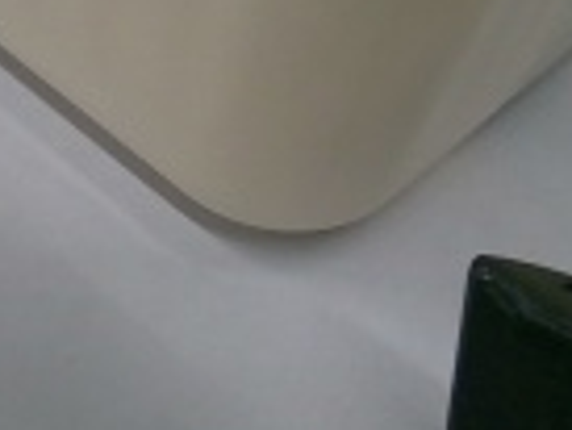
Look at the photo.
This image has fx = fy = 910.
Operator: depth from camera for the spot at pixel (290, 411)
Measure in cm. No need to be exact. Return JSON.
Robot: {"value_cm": 13}
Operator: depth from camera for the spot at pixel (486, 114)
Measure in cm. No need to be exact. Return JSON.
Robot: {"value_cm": 17}
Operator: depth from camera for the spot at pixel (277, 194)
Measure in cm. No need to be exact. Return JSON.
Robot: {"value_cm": 13}
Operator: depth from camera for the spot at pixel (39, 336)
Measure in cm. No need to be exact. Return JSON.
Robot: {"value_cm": 13}
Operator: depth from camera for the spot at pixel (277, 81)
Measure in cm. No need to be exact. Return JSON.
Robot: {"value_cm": 12}
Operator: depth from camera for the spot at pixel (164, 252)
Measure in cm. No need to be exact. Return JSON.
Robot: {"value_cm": 15}
